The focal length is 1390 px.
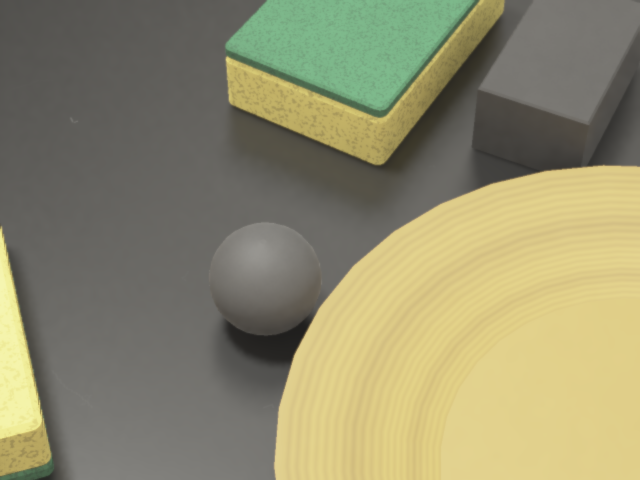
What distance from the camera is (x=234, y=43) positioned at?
0.556m

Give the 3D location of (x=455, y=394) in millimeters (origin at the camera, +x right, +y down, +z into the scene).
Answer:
(47, 53, 479)

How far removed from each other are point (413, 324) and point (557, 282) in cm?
5.8

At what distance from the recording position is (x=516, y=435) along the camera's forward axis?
1.536 feet

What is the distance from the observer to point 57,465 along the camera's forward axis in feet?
1.529

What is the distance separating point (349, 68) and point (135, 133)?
9.3cm

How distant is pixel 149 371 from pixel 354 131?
0.128m

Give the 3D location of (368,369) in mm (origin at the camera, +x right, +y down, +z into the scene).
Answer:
(17, 44, 476)

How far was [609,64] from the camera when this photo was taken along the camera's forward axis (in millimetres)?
546

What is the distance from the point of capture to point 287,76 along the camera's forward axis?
0.547 meters

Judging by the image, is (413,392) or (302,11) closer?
(413,392)

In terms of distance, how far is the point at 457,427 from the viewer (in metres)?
0.471

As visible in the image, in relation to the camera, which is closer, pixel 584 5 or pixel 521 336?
pixel 521 336

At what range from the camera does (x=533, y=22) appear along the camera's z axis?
1.846 ft

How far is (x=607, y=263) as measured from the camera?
0.512m

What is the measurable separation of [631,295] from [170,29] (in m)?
0.236

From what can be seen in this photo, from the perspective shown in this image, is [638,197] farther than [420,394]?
Yes

